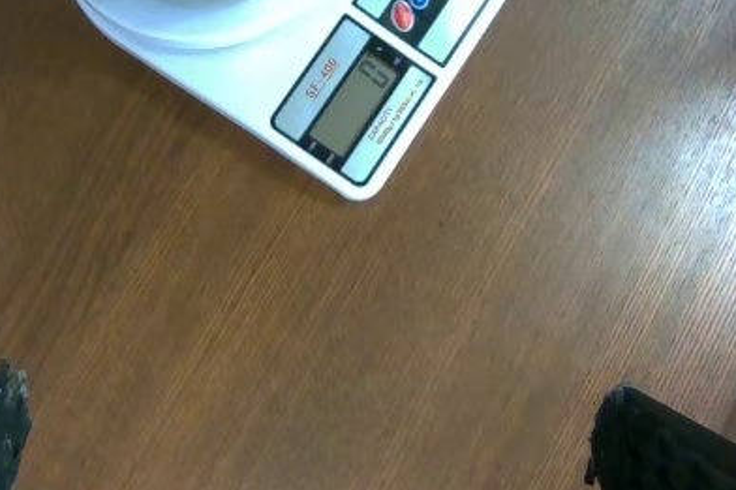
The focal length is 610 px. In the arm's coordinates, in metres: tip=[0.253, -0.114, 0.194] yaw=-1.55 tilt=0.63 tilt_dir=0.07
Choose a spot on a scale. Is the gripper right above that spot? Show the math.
Scale: at (322, 59)
Where the gripper would land: (331, 340)
Error right in the image ≈ -0.006 m
Error up in the image ≈ 0.135 m
Image right, in the arm's axes = (cos(yaw), sin(yaw)) = (cos(-1.55), sin(-1.55)) = (0.021, -1.000)
Image up, in the arm's axes = (-sin(yaw), cos(yaw)) = (1.000, 0.021)
Move = error right × image right + error up × image up = -0.006 × (0.021, -1.000) + 0.135 × (1.000, 0.021) = (0.135, 0.009) m
Goal = tip + move = (0.253, -0.114) + (0.135, 0.009) = (0.388, -0.105) m
Distance to move = √(0.135² + 0.009²) = 0.135 m
Lined up (within 0.02 m)? 0.135 ≥ 0.02, so no
